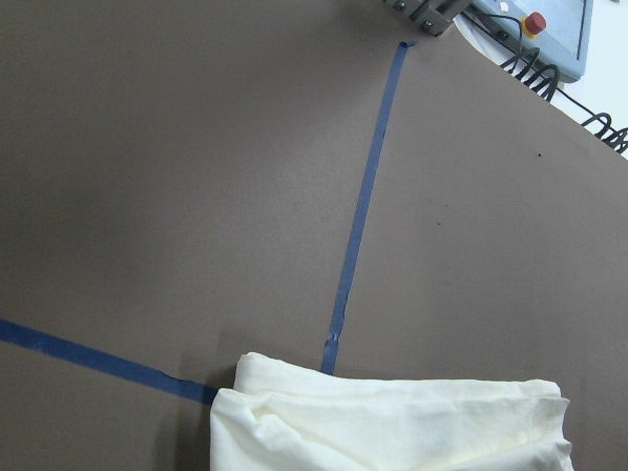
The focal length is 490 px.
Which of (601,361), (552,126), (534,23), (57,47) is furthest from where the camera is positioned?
(534,23)

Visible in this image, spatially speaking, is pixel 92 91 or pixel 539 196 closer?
pixel 92 91

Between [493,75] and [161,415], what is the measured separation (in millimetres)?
446

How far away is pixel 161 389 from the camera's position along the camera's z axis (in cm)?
26.7

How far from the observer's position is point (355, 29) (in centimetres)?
42.7

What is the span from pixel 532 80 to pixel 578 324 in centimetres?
32.2

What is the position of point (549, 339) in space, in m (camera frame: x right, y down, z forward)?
(0.209, 0.092, 0.433)

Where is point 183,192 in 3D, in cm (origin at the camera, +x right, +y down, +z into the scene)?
(-8.2, -2.7, 30.8)

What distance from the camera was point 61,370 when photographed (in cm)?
24.9

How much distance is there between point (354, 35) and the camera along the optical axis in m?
0.424

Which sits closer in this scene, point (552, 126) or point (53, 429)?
point (53, 429)

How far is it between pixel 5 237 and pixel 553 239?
455mm

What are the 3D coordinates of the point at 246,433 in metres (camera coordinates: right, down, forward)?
(-0.036, 0.104, 0.255)

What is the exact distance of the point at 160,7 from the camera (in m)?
0.339

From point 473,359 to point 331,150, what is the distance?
0.195 metres

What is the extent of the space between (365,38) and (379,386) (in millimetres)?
292

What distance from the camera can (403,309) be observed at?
36.2cm

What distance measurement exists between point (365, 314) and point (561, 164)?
1.032ft

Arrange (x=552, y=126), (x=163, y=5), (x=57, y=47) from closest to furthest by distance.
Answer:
1. (x=57, y=47)
2. (x=163, y=5)
3. (x=552, y=126)

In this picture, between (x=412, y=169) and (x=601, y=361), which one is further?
(x=601, y=361)

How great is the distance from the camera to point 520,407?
14.48 inches

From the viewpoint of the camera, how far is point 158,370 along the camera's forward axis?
0.270m

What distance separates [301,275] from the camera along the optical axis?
329 millimetres
